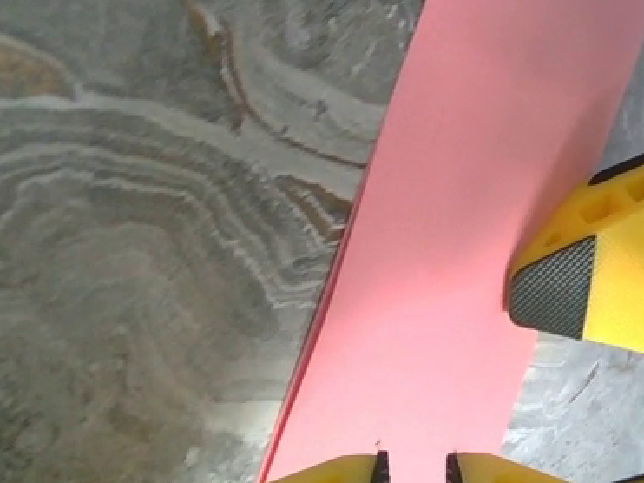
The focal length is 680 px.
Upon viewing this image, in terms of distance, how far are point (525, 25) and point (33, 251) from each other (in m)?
0.097

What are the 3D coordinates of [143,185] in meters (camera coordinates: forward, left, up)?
(0.077, 0.019, 0.006)

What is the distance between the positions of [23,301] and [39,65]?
2.3 centimetres

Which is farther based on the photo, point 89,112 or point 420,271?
point 420,271

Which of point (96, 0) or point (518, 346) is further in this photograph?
point (518, 346)

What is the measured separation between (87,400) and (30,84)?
0.117ft

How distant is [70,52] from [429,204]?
0.229ft

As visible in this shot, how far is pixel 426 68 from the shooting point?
0.354 feet

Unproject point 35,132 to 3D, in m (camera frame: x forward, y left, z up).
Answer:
(0.067, 0.026, 0.010)

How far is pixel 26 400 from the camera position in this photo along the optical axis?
7.5 cm

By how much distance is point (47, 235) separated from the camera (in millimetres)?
71

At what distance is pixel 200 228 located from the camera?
8.5 cm

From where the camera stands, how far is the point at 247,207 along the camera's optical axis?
8.9 centimetres

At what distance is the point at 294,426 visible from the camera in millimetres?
111

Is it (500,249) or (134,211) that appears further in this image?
(500,249)

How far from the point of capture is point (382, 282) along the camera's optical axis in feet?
0.384

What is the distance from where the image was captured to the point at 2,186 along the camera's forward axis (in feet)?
0.217

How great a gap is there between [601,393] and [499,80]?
0.571 feet

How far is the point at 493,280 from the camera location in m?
0.150

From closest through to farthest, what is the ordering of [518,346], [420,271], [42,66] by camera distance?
[42,66], [420,271], [518,346]

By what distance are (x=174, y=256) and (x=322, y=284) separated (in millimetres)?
28

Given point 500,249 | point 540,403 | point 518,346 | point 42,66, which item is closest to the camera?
point 42,66

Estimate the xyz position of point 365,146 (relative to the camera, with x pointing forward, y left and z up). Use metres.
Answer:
(0.103, -0.007, 0.014)
